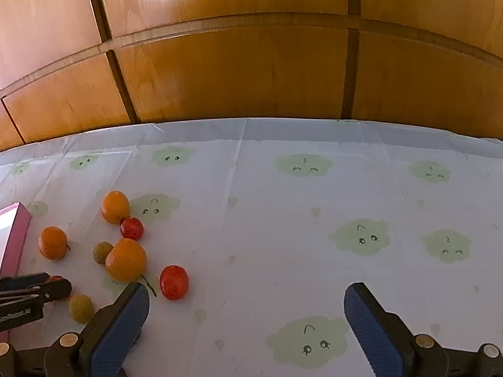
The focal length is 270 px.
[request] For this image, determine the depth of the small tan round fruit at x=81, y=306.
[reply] 20.0 centimeters
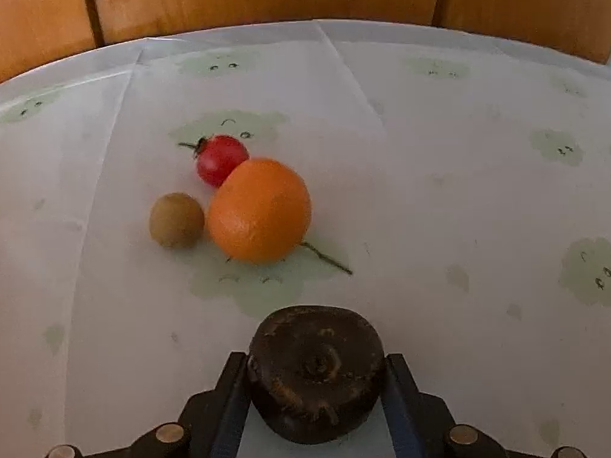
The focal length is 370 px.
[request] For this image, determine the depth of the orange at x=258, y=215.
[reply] 13.0 centimeters
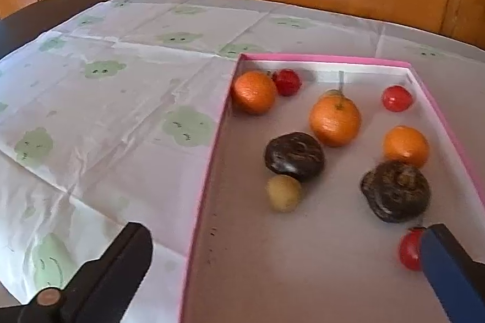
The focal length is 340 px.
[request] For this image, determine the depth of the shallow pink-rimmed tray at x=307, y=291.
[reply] 17.7 centimeters
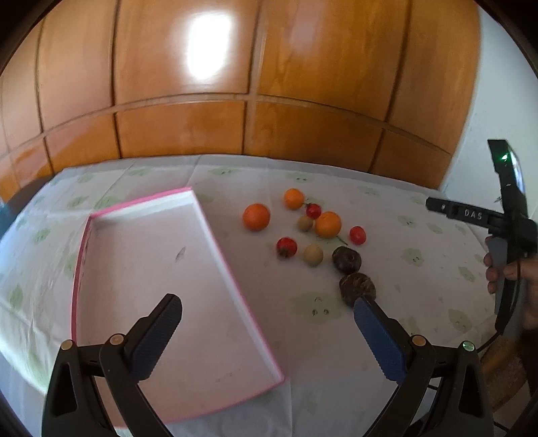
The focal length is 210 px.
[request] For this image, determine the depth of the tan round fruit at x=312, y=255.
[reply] 26.3 centimeters
